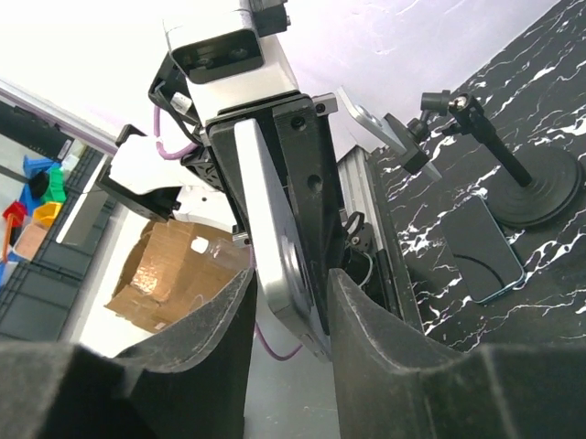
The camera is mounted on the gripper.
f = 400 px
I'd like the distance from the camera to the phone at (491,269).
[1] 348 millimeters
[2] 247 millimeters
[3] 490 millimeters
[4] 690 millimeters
3
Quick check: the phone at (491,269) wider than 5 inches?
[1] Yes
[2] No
2
